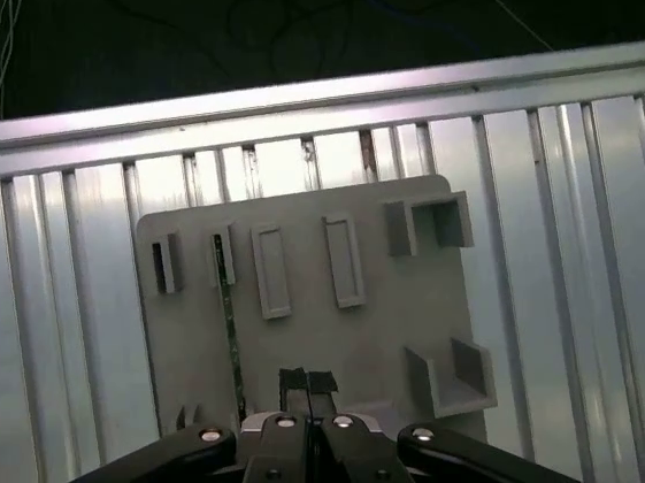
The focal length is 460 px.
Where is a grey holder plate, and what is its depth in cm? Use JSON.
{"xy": [347, 288], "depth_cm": 28.7}
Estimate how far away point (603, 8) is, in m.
1.202
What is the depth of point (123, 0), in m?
1.137
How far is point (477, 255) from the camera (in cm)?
30.8
